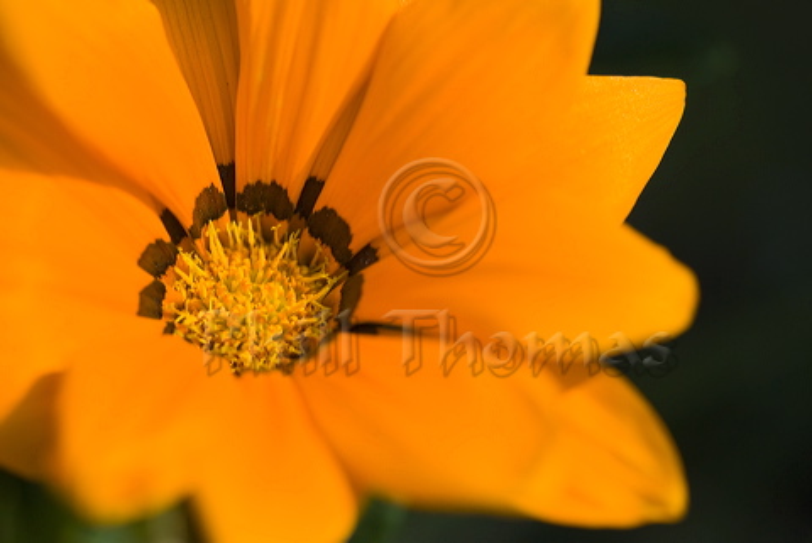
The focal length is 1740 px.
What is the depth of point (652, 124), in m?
0.152
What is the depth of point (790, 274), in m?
0.207
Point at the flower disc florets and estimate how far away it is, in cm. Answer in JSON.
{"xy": [249, 296], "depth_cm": 16.8}
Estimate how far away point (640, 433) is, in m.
0.140
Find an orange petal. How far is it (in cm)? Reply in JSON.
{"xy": [498, 438], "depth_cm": 13.3}
